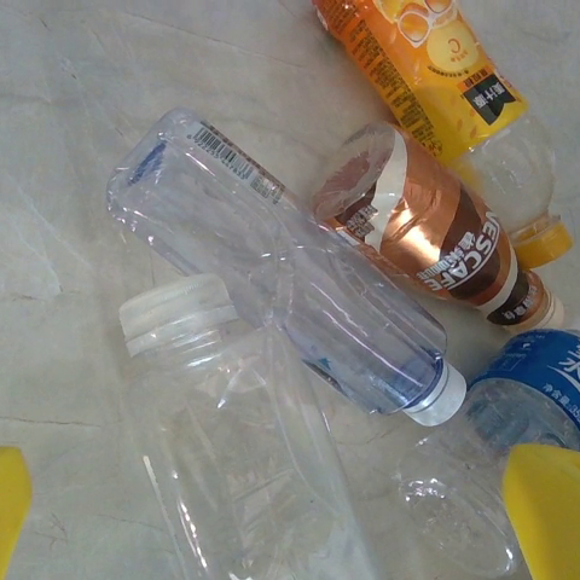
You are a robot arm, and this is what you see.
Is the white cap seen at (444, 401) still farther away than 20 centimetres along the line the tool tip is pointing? no
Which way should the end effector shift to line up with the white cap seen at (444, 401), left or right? right
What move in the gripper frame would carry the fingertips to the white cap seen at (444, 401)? right by 8.4 centimetres, down by 6.9 centimetres, forward by 10.6 centimetres
